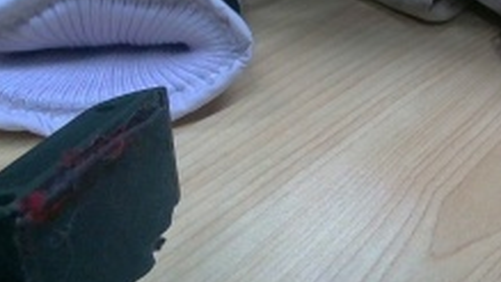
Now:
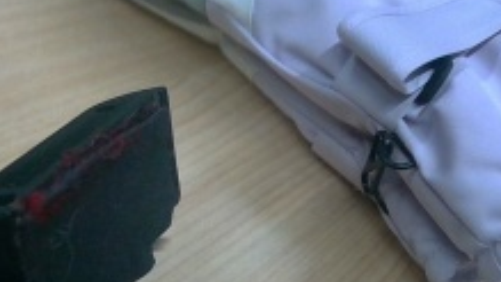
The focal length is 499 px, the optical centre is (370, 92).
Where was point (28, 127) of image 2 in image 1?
out of view
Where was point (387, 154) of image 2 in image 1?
moved
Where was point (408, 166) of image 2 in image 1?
moved
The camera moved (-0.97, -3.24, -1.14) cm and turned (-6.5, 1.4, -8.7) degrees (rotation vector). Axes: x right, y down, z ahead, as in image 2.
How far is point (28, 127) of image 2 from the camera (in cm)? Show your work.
In image 1: out of view, so can't triangulate
Depth ≈ 18.0 cm
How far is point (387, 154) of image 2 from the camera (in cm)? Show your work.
In image 1: it moved, so can't triangulate
Depth ≈ 15.1 cm
